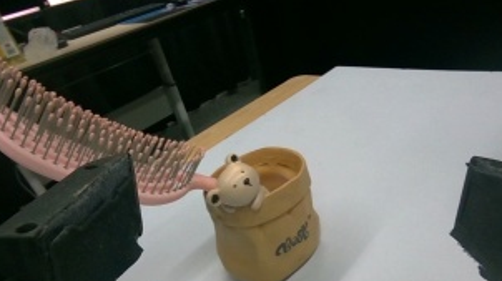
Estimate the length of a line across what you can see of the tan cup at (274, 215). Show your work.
Physical size ≈ 7.1 cm
Endpoints: (215, 229), (311, 207)
Size in pixels = √((311 − 215)² + (229 − 207)²) = 98 px
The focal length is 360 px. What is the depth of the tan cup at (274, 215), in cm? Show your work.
Depth = focal length × physical size / size in pixels = 360 × 7.1 / 98 = 26.1 cm
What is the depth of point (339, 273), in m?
0.269
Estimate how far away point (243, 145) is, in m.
0.482
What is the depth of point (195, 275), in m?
0.299
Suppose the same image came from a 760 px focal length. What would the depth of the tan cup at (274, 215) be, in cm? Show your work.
Depth = focal length × physical size / size in pixels = 760 × 7.1 / 98 = 55.1 cm
